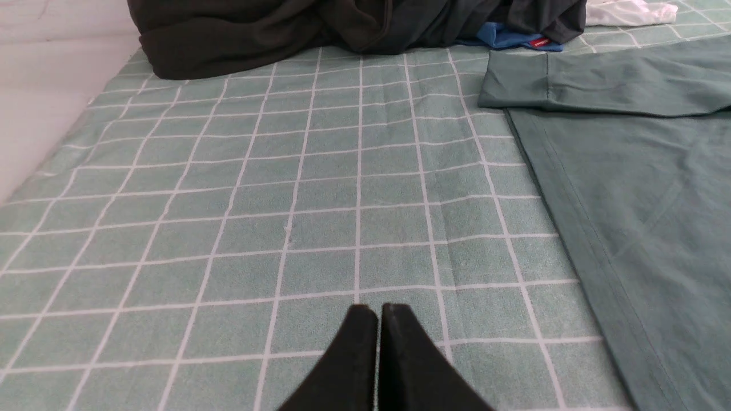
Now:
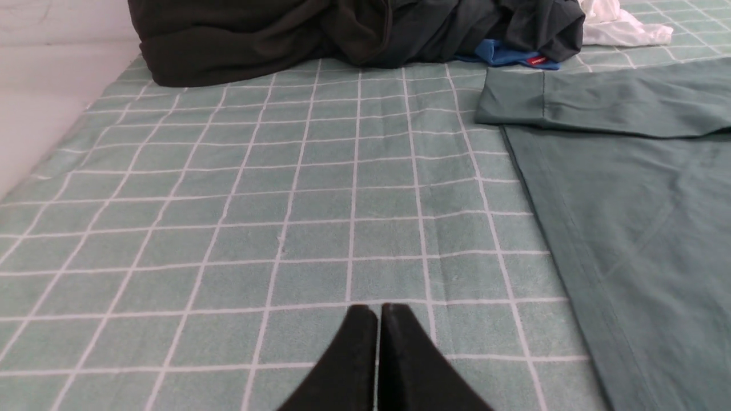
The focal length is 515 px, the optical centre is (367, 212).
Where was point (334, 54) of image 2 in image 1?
[335, 42]
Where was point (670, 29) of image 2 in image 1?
[675, 8]
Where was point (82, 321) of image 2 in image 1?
[94, 316]
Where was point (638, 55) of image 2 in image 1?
[642, 34]
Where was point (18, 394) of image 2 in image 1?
[33, 390]
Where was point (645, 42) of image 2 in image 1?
[649, 21]
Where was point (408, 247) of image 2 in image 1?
[415, 233]
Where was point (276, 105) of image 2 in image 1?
[277, 95]
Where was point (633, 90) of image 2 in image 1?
[638, 70]
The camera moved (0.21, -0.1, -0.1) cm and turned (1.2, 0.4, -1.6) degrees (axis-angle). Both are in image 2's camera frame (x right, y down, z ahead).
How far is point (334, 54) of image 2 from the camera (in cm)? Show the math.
Match in image 1: (335, 42)
Lens distortion: small
Corrected for the turn = (335, 42) rotated by (-1.2, -0.4, 1.6) degrees = (336, 53)
Disparity in x = 336 - 334 = 2 px, too small to triangulate
Depth: about 61.0 cm
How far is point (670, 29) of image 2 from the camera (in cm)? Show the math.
Match in image 1: (675, 8)
Lens distortion: small
Corrected for the turn = (675, 8) rotated by (-1.2, -0.4, 1.6) degrees = (673, 30)
Disparity in x = 673 - 670 = 3 px, too small to triangulate
Depth: about 58.5 cm
